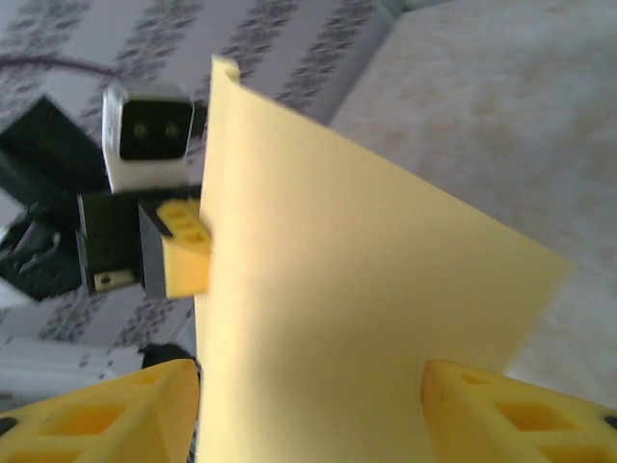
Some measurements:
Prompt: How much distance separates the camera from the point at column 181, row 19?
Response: 26.0 inches

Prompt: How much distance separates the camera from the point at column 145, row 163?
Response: 9.0 inches

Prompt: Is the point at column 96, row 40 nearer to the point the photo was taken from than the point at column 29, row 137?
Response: No

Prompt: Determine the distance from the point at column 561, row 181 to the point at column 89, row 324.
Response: 32.8 inches

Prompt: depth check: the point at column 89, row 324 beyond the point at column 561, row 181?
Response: Yes

